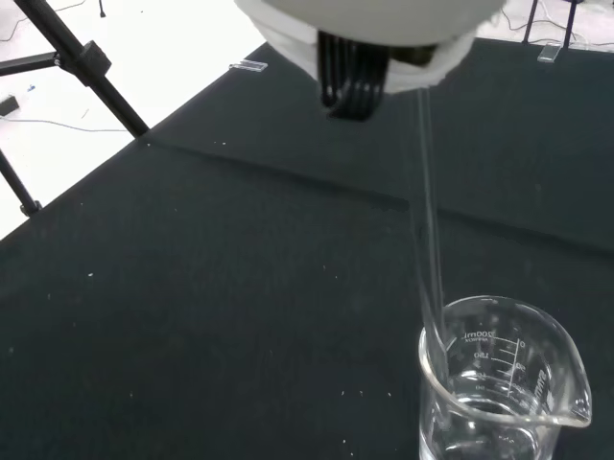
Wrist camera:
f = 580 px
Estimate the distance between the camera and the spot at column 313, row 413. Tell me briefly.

Roughly 35.3 centimetres from the viewpoint.

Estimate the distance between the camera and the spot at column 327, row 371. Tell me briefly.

Roughly 37.4 centimetres from the viewpoint.

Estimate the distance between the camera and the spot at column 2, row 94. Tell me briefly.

Roughly 232.6 centimetres from the viewpoint.

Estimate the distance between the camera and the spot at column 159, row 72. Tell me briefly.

Roughly 241.9 centimetres from the viewpoint.

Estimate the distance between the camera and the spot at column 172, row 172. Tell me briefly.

Roughly 56.2 centimetres from the viewpoint.

